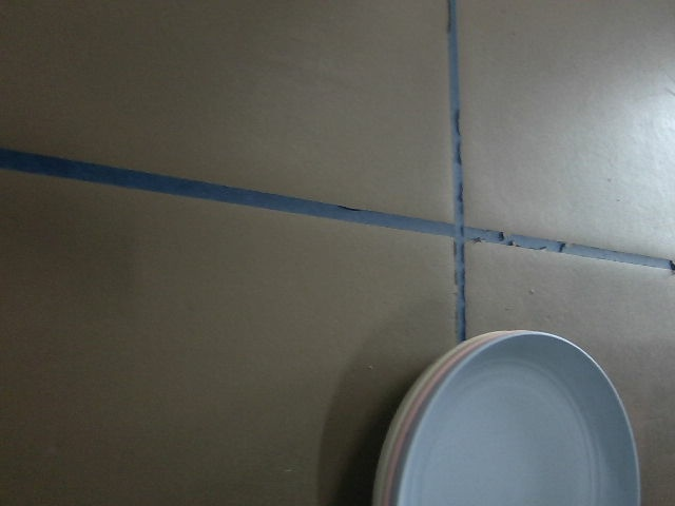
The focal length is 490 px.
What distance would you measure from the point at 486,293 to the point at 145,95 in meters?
0.282

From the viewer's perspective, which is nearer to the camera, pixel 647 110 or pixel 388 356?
pixel 388 356

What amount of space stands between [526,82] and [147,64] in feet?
1.090

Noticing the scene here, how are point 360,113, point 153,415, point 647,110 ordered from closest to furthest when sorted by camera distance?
point 153,415
point 360,113
point 647,110

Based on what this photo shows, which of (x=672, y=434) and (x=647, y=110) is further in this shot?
(x=647, y=110)

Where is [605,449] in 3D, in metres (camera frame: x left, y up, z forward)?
(-0.210, -0.152, 0.383)

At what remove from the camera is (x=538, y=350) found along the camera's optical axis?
35.5 centimetres

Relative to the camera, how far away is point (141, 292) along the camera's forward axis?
0.262 meters

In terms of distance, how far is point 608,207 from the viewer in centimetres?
49.1

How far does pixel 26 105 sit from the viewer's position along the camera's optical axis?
9.63 inches

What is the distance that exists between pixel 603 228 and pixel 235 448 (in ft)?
1.323

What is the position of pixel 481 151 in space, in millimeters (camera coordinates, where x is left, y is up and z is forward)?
(-119, 87, 407)

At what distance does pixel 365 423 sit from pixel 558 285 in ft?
0.754

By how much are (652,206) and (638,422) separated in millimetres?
230

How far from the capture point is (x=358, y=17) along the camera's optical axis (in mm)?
357

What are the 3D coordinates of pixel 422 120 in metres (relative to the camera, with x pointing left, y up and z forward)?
(-0.065, 0.104, 0.377)

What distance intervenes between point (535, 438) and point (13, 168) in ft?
1.235

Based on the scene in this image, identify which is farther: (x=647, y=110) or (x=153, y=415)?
(x=647, y=110)

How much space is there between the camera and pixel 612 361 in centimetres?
46.6

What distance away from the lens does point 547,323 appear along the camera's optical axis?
425 millimetres

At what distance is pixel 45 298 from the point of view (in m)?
0.239

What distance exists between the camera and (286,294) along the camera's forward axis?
0.304 meters

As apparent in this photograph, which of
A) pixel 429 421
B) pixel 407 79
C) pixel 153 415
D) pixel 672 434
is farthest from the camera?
pixel 672 434
